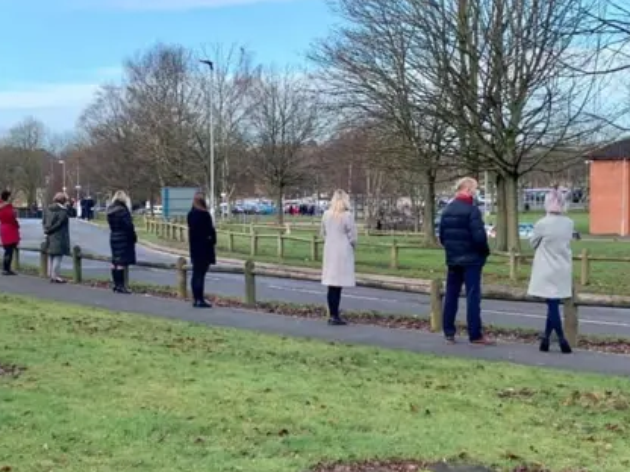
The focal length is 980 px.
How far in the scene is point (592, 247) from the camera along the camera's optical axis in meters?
40.2

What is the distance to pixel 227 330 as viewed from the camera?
491 inches

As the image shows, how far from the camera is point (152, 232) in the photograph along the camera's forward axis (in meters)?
52.8

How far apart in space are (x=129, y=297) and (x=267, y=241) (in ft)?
79.8

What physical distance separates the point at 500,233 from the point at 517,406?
26070 millimetres

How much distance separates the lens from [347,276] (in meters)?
13.0

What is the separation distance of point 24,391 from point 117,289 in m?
10.3

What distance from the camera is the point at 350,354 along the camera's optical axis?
34.1ft

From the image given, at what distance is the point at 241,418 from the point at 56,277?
13532 mm

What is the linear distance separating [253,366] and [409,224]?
4858 centimetres

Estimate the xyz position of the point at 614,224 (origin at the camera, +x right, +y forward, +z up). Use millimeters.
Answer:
(19130, 63387, 725)

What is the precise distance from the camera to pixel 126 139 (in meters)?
68.5

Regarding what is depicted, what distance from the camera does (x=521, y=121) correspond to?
2858cm

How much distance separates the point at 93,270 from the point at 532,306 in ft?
35.9

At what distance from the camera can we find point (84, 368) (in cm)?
873

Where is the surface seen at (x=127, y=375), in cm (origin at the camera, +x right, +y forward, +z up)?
(-162, 841, -121)

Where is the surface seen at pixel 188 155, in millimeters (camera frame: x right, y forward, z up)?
(-7604, 58601, 4872)

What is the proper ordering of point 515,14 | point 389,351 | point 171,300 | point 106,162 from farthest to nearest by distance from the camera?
point 106,162
point 515,14
point 171,300
point 389,351

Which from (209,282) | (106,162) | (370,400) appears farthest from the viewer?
(106,162)

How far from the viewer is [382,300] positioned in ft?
58.7

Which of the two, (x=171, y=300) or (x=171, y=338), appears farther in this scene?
(x=171, y=300)

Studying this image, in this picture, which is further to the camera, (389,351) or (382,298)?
(382,298)

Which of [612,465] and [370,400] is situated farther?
[370,400]
